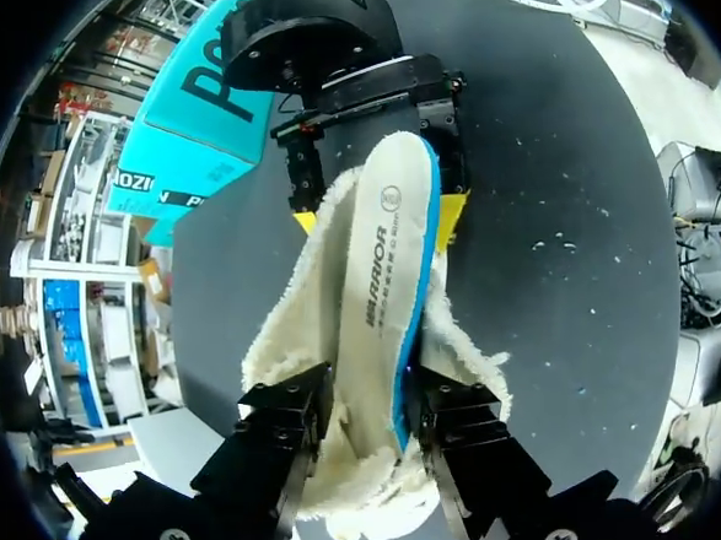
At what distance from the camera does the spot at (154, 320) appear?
The spot at (154, 320) appears at a camera distance of 161.7 cm.
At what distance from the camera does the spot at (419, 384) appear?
The spot at (419, 384) appears at a camera distance of 9.1 cm.
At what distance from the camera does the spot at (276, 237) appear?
The spot at (276, 237) appears at a camera distance of 24.5 cm.
